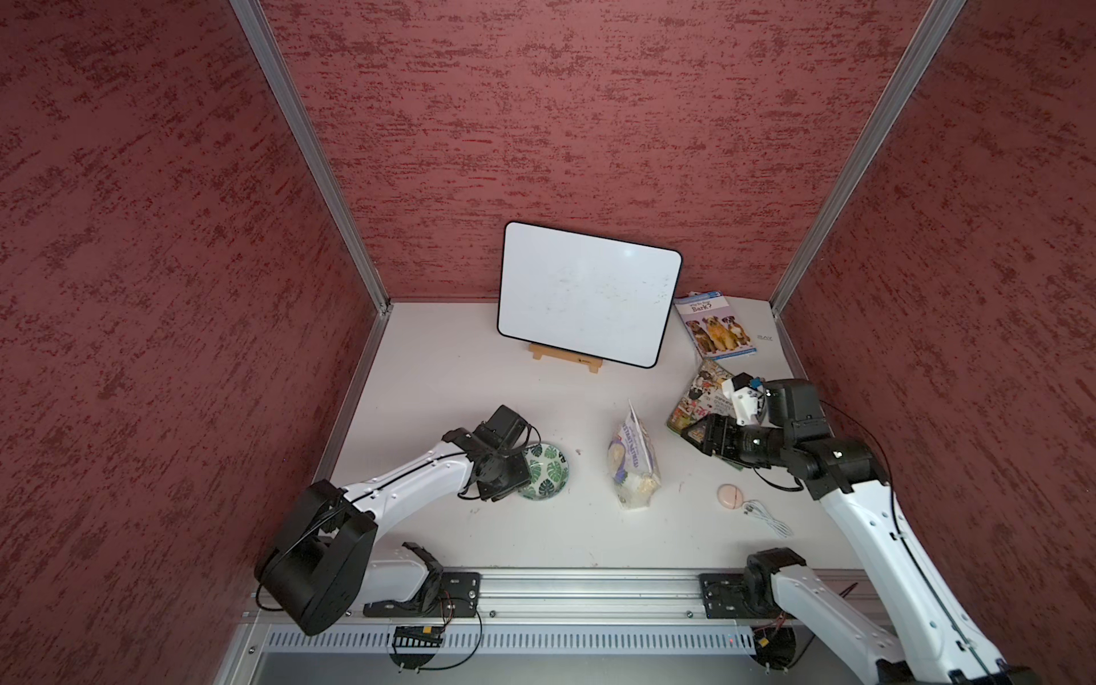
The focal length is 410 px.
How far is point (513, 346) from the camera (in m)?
1.095
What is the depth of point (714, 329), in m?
1.146
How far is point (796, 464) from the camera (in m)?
0.525
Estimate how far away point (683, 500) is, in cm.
87.7
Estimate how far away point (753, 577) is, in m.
0.666
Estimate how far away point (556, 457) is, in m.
0.882
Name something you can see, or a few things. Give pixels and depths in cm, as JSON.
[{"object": "white whiteboard black frame", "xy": [605, 301], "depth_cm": 97.5}, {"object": "wooden whiteboard easel stand", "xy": [595, 365], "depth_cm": 105.1}, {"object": "dog cover book", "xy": [717, 333], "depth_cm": 113.1}]
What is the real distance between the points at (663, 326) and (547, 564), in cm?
56.4
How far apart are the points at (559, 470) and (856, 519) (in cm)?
54.3
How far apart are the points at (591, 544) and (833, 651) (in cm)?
40.7
